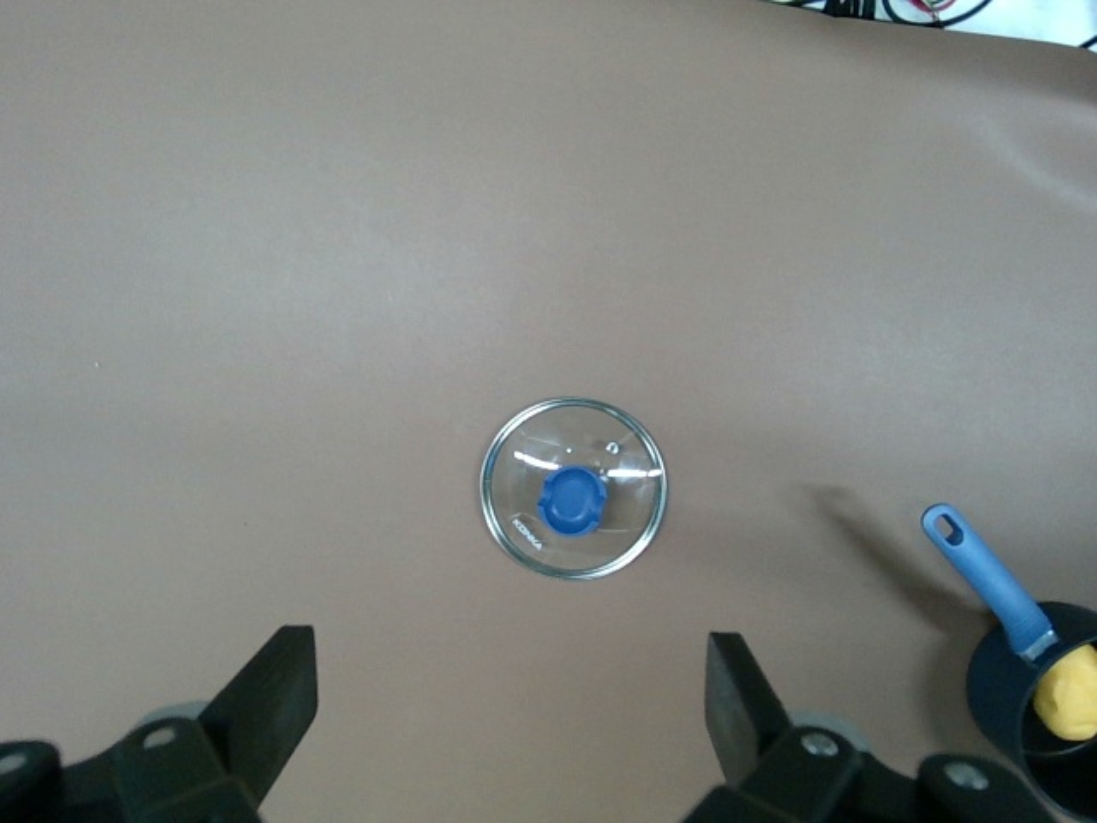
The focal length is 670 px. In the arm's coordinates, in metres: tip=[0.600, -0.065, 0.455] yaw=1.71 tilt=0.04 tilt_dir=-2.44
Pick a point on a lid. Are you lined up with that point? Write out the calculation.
Lid: pixel (575, 489)
Spot straight below the gripper: (555, 459)
Error right in the image: about 0.019 m
Error up in the image: about -0.019 m
Image right, in the arm's axes = (cos(yaw), sin(yaw)) = (cos(1.71), sin(1.71)) = (-0.139, 0.990)
Image up, in the arm's axes = (-sin(yaw), cos(yaw)) = (-0.990, -0.139)
Move = error right * image right + error up * image up = 0.019 * (-0.139, 0.990) + (-0.019) * (-0.990, -0.139) = (0.016, 0.021) m
Target = tip + move = (0.600, -0.065) + (0.016, 0.021) = (0.616, -0.044) m
Length of the move = sqrt(0.016^2 + 0.021^2) = 0.026 m
Lined up (within 0.02 m)? 0.026 >= 0.02, so no
